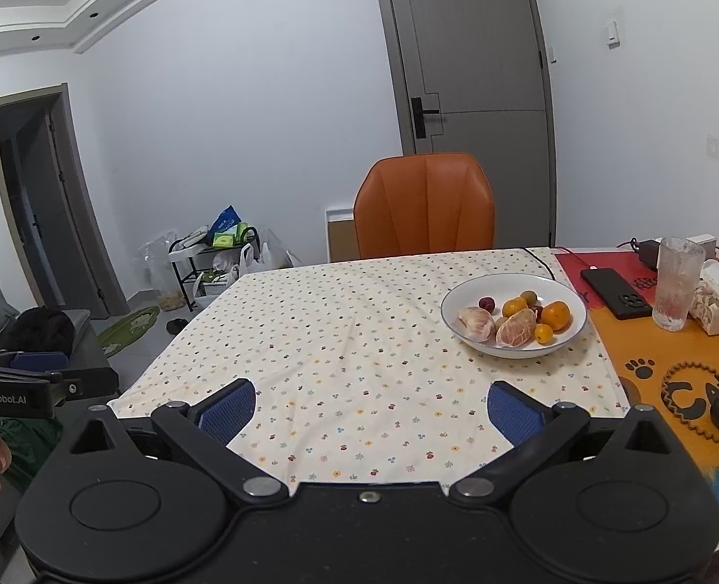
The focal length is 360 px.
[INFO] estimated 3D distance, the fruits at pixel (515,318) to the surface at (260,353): 38 cm
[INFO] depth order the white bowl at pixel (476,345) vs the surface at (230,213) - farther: the surface at (230,213)
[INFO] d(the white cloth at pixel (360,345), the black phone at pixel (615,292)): 44 cm
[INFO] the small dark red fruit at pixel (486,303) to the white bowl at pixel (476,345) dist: 12 cm
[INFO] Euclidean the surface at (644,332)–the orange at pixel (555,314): 16 cm
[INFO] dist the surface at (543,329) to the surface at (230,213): 223 cm
